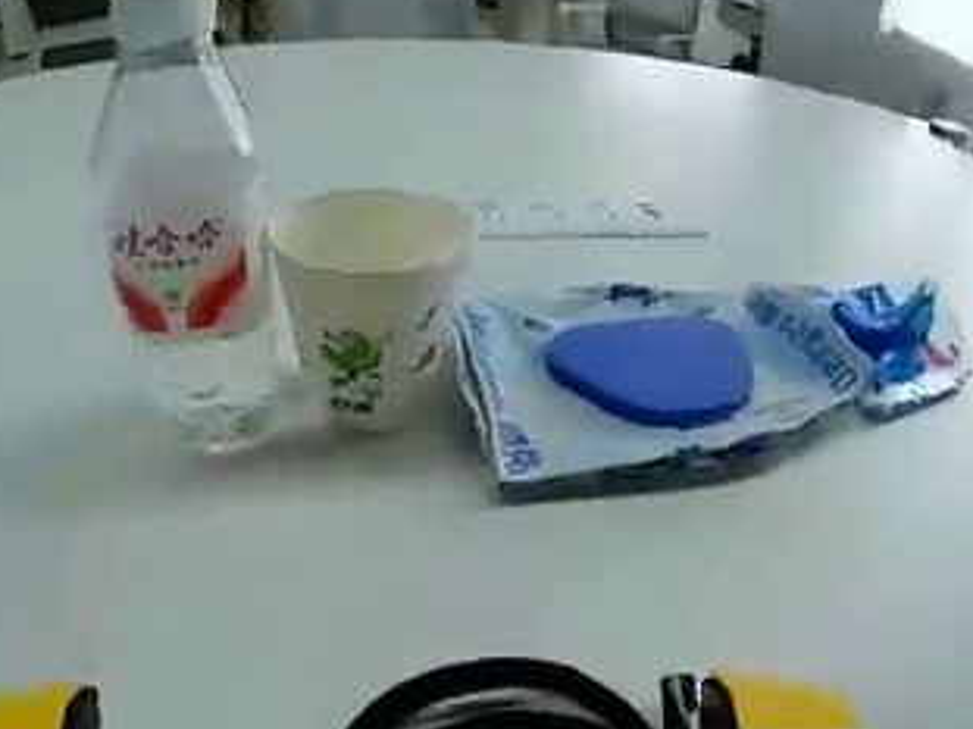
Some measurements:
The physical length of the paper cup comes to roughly 3.8 inches.
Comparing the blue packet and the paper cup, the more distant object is the blue packet.
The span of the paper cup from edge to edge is 2.3 inches.
